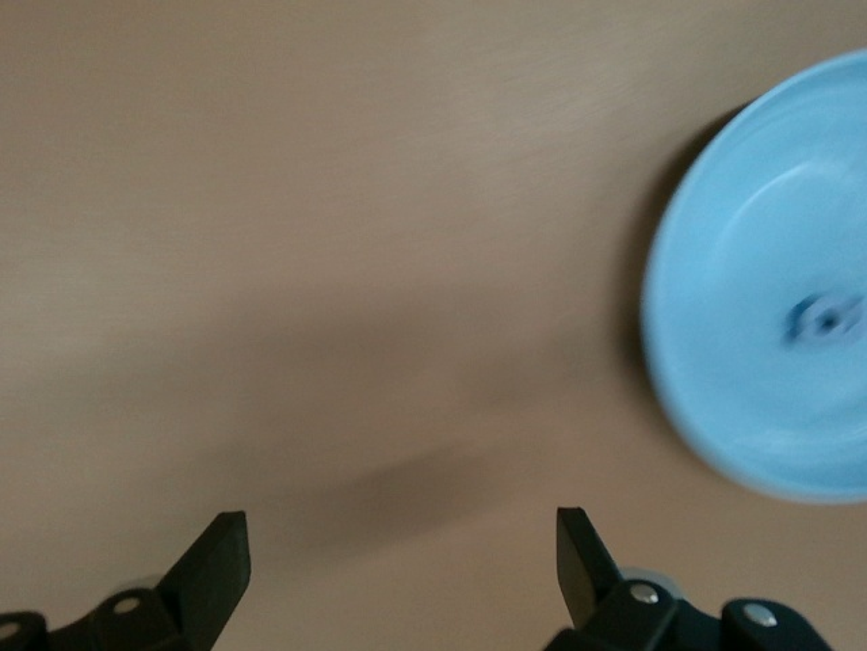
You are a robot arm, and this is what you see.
(1) Need the vertical delta between the gripper's pointing axis and the blue plate at x=753, y=312 in gripper coordinates. Answer in millimetres.
Solution: up: 56
(2) Looking at the image, how far left or right of the fingertips is the blue plate at x=753, y=312? Answer in millimetres.
Solution: right: 166
(3) How far does the TCP still need to travel forward to reach the level of the blue plate at x=753, y=312? Answer in millimetres. Digits only.
Solution: 95
